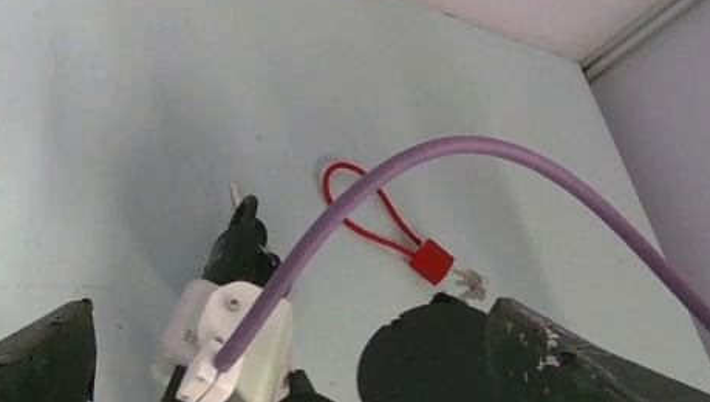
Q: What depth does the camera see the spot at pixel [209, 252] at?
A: Roughly 47.3 centimetres from the viewpoint.
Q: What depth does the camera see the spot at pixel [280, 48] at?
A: Roughly 63.2 centimetres from the viewpoint.
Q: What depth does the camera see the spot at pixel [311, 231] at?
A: Roughly 22.2 centimetres from the viewpoint.
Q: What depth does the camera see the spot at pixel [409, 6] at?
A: Roughly 80.9 centimetres from the viewpoint.
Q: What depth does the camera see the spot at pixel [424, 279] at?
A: Roughly 59.2 centimetres from the viewpoint.
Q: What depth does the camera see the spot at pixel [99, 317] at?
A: Roughly 40.1 centimetres from the viewpoint.
